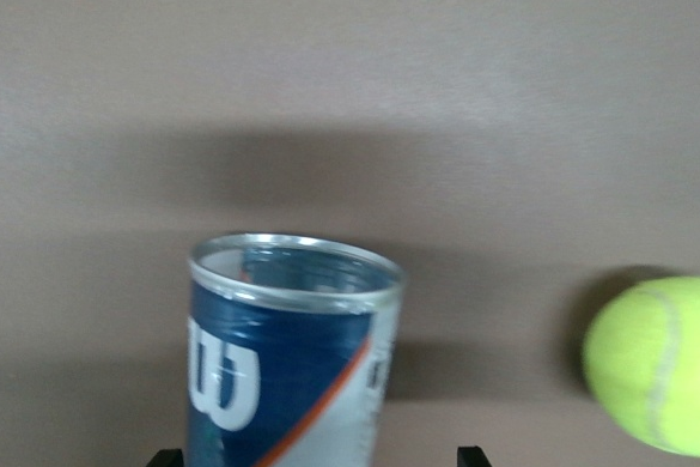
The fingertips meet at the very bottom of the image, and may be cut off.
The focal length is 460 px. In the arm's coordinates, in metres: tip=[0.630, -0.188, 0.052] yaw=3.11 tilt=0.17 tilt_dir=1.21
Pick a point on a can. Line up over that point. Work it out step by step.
Can: pixel (294, 314)
Spot straight below the gripper: (321, 455)
Offset right in the picture ≈ -0.005 m
Offset up in the picture ≈ 0.058 m
Picture right, in the arm's axes = (cos(yaw), sin(yaw)) = (cos(3.11), sin(3.11)) = (-1.000, 0.032)
Picture up, in the arm's axes = (-sin(yaw), cos(yaw)) = (-0.032, -1.000)
Move = offset right × picture right + offset up × picture up = -0.005 × (-1.000, 0.032) + 0.058 × (-0.032, -1.000) = (0.003, -0.058) m
New position = tip + move = (0.630, -0.188) + (0.003, -0.058) = (0.633, -0.246) m
Distance to move = √(0.003² + (-0.058)²) = 0.058 m
Already lined up (within 0.02 m)? 0.058 ≥ 0.02, so no
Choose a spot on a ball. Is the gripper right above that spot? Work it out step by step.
Ball: pixel (658, 341)
Spot straight below the gripper: (321, 455)
Offset right in the picture ≈ 0.111 m
Offset up in the picture ≈ 0.044 m
Picture right, in the arm's axes = (cos(yaw), sin(yaw)) = (cos(3.11), sin(3.11)) = (-1.000, 0.032)
Picture up, in the arm's axes = (-sin(yaw), cos(yaw)) = (-0.032, -1.000)
Move = offset right × picture right + offset up × picture up = 0.111 × (-1.000, 0.032) + 0.044 × (-0.032, -1.000) = (-0.112, -0.040) m
New position = tip + move = (0.630, -0.188) + (-0.112, -0.040) = (0.518, -0.228) m
Distance to move = √((-0.112)² + (-0.040)²) = 0.119 m
Lined up (within 0.02 m)? 0.119 ≥ 0.02, so no
